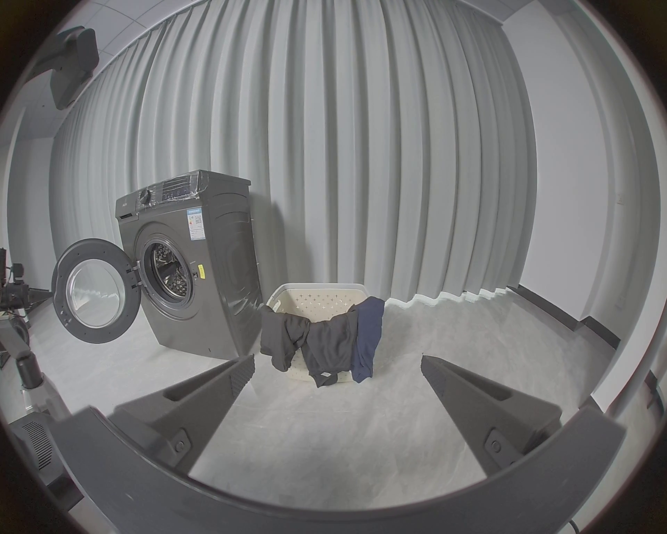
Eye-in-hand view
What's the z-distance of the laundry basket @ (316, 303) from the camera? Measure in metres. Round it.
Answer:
0.82 metres
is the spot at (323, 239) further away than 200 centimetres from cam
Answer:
No
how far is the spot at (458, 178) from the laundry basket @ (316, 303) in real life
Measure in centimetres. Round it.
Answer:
123 centimetres
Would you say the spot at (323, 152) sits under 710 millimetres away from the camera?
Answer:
No
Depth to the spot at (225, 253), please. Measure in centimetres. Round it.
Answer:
66 centimetres
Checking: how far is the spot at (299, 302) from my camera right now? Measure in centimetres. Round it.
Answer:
82 centimetres
